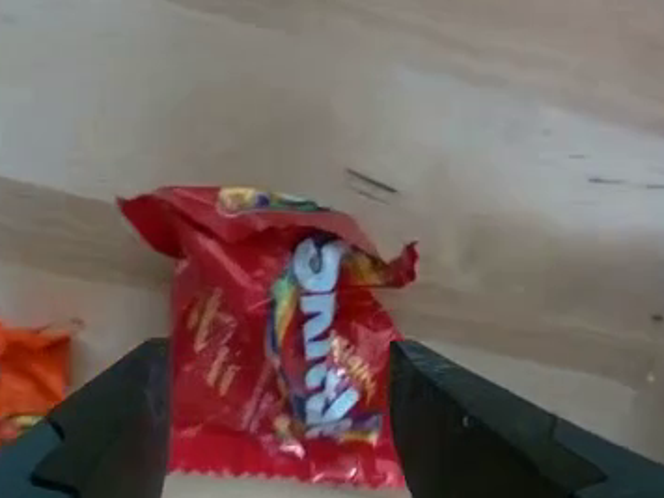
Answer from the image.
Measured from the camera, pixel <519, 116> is 138 mm away.
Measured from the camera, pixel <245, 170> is 132 mm away.
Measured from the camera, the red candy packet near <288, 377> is 121 mm away.
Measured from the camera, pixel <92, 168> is 127 mm away.
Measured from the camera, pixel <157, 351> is 95 mm away.
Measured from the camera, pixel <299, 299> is 118 mm away.
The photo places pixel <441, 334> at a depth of 145 mm.
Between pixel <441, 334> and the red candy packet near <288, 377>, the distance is 42 mm.
